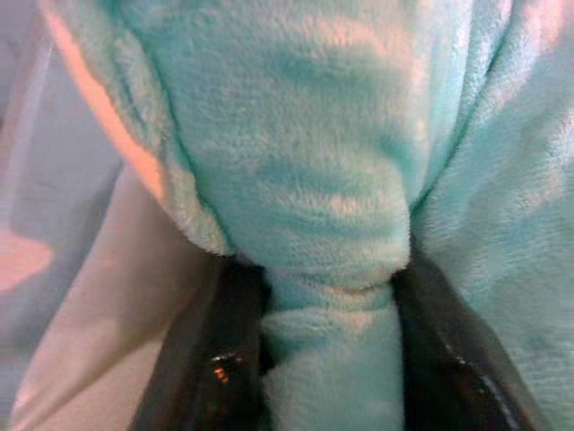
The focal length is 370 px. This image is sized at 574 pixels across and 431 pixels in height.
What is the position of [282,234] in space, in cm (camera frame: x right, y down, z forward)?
(-0.1, 0.3, 6.5)

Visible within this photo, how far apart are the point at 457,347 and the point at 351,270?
0.071ft

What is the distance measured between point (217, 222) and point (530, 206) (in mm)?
67

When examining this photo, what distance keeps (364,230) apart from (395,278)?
1.3 centimetres

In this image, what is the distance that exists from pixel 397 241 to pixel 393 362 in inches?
0.89

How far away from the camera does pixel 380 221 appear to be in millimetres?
66

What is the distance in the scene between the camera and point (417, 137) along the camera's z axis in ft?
0.23

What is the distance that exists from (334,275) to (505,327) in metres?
0.04

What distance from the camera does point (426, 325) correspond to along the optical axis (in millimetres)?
63

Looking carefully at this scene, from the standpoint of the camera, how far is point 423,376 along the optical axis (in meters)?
0.06

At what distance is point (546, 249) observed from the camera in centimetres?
7.7

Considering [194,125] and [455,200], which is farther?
[455,200]

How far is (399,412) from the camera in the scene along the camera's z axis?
6.7 cm

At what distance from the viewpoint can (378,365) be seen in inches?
2.66

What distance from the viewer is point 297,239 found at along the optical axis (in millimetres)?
64

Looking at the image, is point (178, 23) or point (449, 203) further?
point (449, 203)

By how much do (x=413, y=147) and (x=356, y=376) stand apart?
4.4 centimetres

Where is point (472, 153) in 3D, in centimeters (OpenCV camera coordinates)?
(4.1, -1.5, 8.2)

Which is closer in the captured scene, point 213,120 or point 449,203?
point 213,120

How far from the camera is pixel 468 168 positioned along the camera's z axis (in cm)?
8.2

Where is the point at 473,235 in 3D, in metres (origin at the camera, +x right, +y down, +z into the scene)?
(0.041, 0.004, 0.081)
